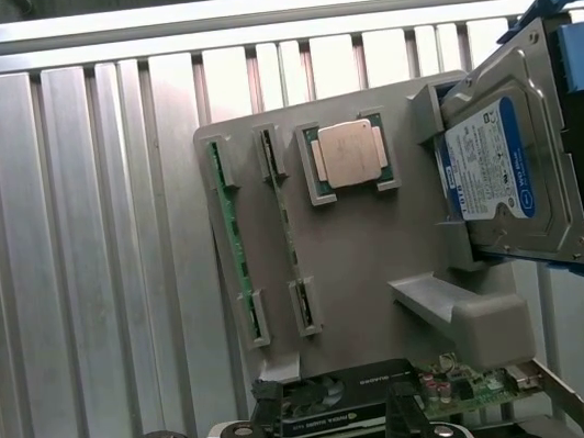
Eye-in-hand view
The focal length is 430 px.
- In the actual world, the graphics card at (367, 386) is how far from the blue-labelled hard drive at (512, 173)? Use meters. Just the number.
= 0.148
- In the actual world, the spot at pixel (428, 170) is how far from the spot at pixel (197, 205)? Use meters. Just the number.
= 0.172
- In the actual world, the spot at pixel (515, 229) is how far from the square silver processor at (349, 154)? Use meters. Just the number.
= 0.123
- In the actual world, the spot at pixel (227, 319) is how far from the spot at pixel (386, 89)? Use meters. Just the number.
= 0.205
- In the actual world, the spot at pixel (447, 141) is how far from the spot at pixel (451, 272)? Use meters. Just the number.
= 0.098
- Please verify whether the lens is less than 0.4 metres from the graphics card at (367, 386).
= yes
